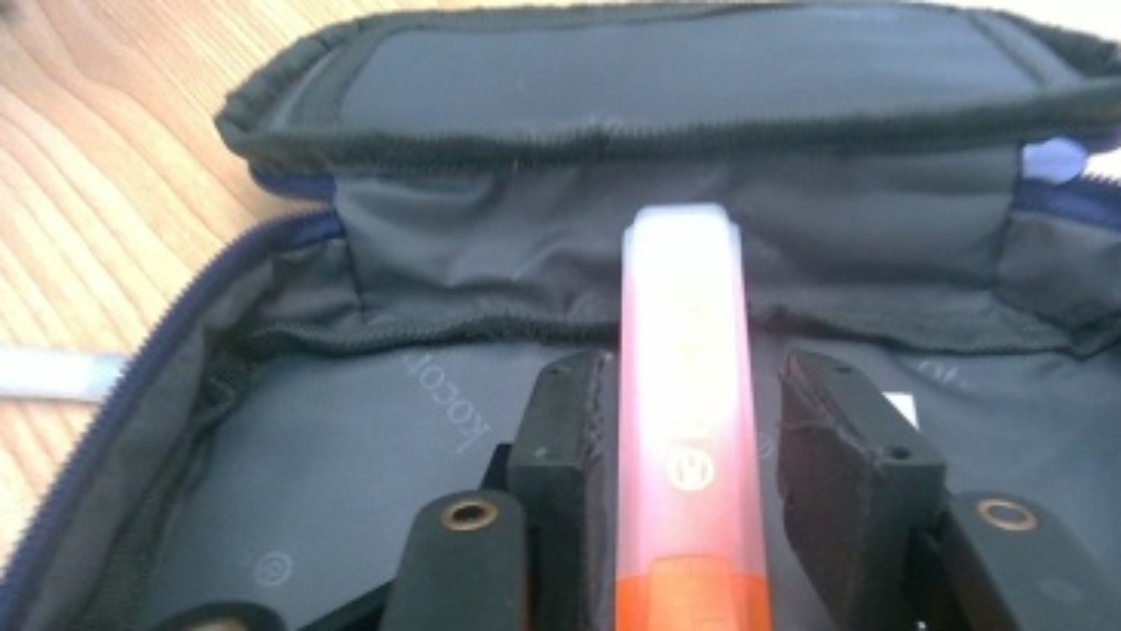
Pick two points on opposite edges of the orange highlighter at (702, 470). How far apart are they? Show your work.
Actual size ≈ 1.9 cm
Edges: (620, 470), (758, 470)
Size in the image = 758 - 620 = 138 px
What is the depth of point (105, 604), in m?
0.108
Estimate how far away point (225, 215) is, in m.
0.185
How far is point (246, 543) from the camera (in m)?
0.124
